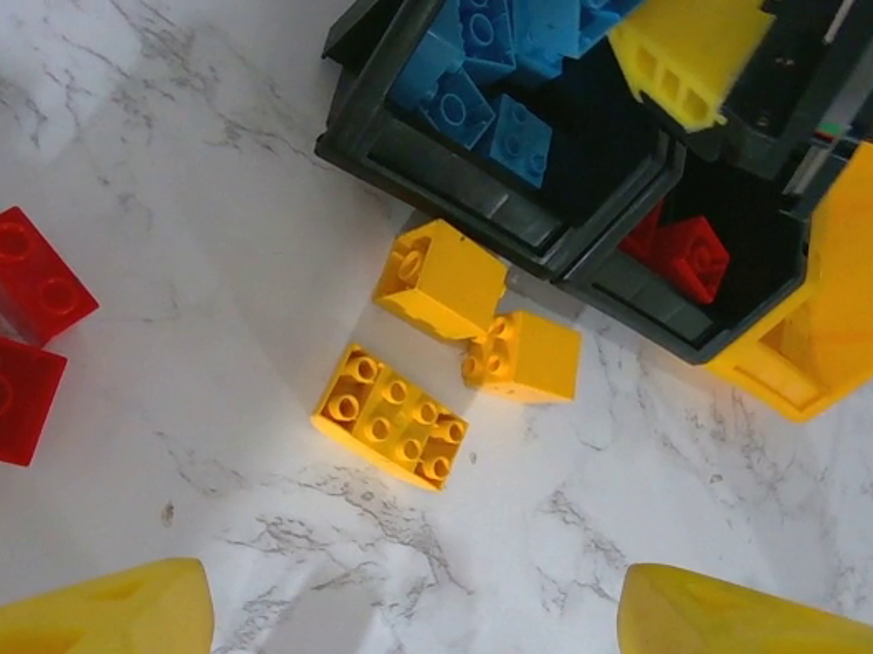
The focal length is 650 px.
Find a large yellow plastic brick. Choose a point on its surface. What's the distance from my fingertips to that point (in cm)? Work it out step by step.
Where the fingertips would meet: pixel (416, 595), depth ~ 9.5 cm
Large yellow plastic brick: pixel (442, 281), depth ~ 24.8 cm
Forward = object depth - fingertip depth = 24.8 - 9.5 = 15.3 cm
Right of the fingertips ~ 1.2 cm
Down from the fingertips ~ -7.3 cm
Distance = sqrt(forward**2 + right**2 + down**2) = sqrt(15.3**2 + 1.2**2 + (-7.3)**2) = 17.0 cm
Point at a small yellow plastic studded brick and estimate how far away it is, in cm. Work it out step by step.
Pixel: (372, 412)
Edges: (370, 459), (414, 386)
Apparent size = sqrt((414 - 370)**2 + (459 - 386)**2) = 85 px
Physical size ~ 3.3 cm
Distance = focal length * physical size / apparent size = 650 * 3.3 / 85 = 25.2 cm
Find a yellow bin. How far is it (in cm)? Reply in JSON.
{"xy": [832, 334], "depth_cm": 41.0}
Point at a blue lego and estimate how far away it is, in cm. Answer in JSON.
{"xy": [516, 141], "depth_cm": 28.6}
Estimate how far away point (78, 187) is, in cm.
20.5
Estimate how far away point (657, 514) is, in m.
0.371
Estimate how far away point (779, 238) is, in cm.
32.6
